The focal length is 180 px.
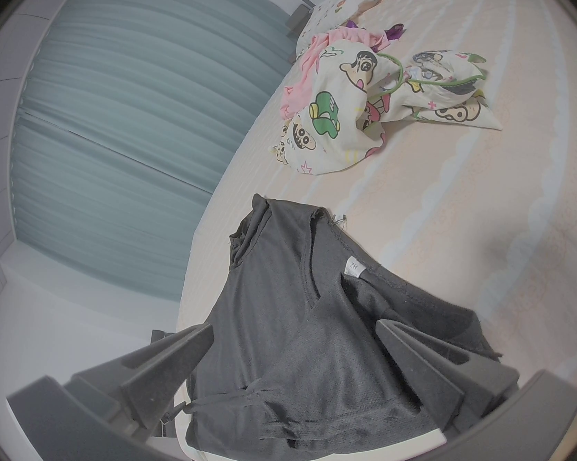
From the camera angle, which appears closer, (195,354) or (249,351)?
(195,354)

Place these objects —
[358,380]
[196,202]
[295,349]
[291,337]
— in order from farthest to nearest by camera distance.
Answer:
[196,202]
[291,337]
[295,349]
[358,380]

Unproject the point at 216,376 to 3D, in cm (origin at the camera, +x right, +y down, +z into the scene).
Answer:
(-13.2, 26.5, 25.3)

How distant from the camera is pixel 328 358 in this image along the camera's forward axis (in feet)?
0.398

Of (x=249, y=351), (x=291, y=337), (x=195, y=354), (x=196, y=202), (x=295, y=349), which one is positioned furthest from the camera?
(x=196, y=202)

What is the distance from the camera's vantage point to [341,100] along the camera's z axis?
5.48 inches

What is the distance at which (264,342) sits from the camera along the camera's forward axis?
0.199 m

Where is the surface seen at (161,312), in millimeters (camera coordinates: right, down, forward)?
(-1649, 1057, 1888)

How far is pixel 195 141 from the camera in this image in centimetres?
130.1

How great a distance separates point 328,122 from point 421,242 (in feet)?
0.496

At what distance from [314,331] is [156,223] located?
1965 mm

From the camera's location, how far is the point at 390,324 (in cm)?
7.6

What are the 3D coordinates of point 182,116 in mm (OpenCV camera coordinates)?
(-843, -918, 1163)

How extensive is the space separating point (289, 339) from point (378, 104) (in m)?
0.261

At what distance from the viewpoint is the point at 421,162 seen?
0.442 ft

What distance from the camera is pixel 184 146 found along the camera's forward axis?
1.292 metres

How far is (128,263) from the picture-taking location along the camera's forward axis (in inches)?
64.65

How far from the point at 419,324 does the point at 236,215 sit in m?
0.496

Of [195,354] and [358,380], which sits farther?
[358,380]

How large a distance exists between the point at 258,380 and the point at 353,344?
141 millimetres

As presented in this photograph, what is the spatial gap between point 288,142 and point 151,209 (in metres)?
1.779

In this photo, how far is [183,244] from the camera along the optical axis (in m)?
1.772

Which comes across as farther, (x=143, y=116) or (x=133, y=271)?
(x=133, y=271)
